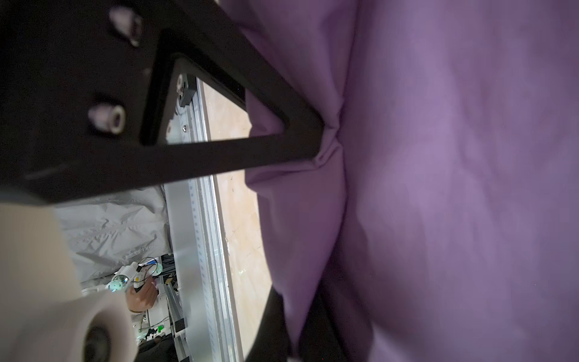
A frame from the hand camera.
- The cloth at column 475, row 243 — how much sideways and how much up or down to line up, in centimeters? Number only. Use signs: + is right and down.
= (4.5, -5.3)
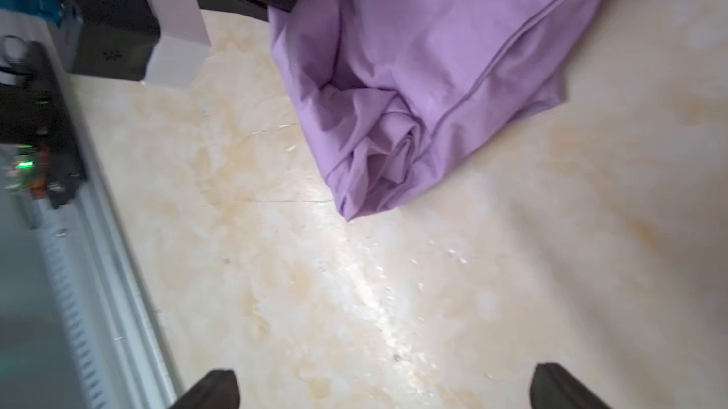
- The cloth at column 440, row 16 — how much sideways and how much up or down to line up, in centimeters? Number only. Positive means right and down.
= (3.3, -9.6)
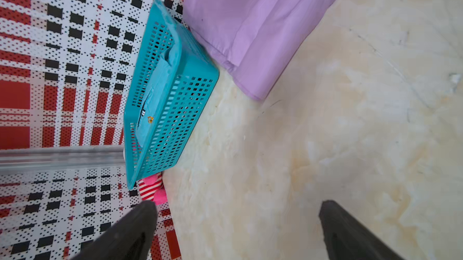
- The cloth at column 256, row 3 — how much sideways and how much up or down to line up, in centimeters? Number only. Use signs: + is right and down.
= (3.3, -10.7)
